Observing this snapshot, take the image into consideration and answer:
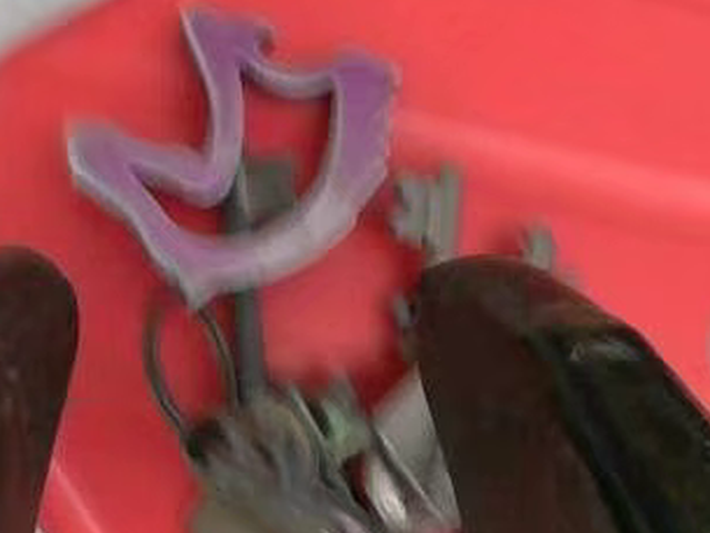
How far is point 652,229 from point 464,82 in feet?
0.136

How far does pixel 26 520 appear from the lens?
0.071 meters

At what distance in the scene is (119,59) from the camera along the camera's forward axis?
0.502ft

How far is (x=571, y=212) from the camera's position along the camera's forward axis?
16.9 centimetres

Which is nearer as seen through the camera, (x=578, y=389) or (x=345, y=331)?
(x=578, y=389)

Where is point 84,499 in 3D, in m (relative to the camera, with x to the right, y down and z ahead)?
(-0.041, 0.035, 0.137)

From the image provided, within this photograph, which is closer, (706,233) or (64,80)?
(64,80)

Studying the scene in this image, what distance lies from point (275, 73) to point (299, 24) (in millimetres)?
12

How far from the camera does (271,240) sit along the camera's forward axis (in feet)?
0.485

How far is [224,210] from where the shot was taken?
0.499 ft

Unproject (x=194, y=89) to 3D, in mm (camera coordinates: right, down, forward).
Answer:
(-27, -29, 155)

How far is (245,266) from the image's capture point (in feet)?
0.474

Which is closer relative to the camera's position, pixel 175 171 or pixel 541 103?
pixel 175 171

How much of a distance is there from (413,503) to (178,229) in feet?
0.180

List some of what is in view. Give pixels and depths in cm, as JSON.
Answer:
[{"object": "keys", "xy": [275, 475], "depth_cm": 13.7}]

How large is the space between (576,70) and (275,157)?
58mm

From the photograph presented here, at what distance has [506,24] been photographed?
0.174 meters

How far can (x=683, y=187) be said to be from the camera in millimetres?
176
